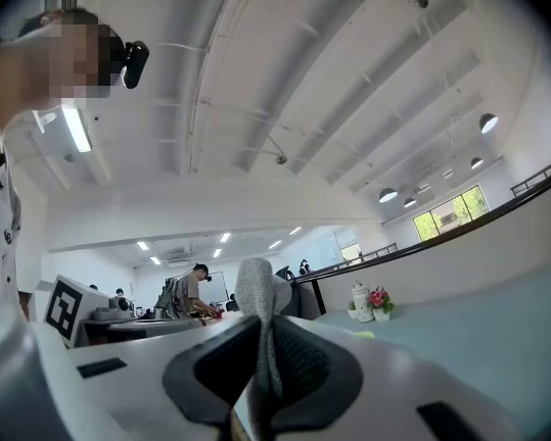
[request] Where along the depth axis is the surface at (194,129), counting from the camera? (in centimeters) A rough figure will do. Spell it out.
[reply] one hundred ninety-one centimetres
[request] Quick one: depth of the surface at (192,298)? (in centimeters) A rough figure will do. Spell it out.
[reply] one hundred thirty-seven centimetres
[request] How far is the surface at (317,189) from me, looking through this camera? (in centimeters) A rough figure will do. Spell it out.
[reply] four hundred forty-eight centimetres
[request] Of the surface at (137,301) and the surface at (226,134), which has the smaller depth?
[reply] the surface at (226,134)
